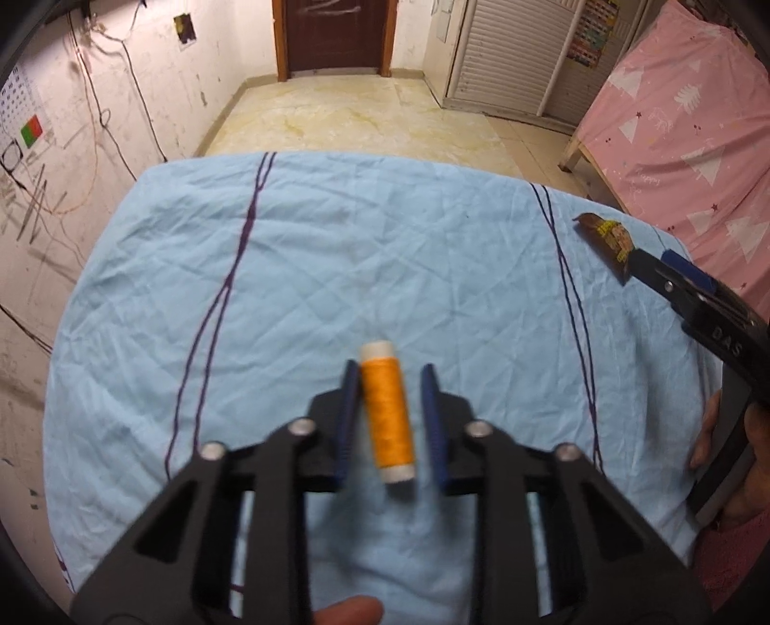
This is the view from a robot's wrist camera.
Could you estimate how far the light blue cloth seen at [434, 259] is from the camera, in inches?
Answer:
6.3 in
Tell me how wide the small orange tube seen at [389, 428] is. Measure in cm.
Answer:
1.5 cm
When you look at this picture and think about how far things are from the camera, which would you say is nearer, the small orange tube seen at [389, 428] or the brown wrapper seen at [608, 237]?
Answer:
The small orange tube
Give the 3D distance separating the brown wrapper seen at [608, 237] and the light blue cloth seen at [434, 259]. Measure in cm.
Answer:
14.1 cm
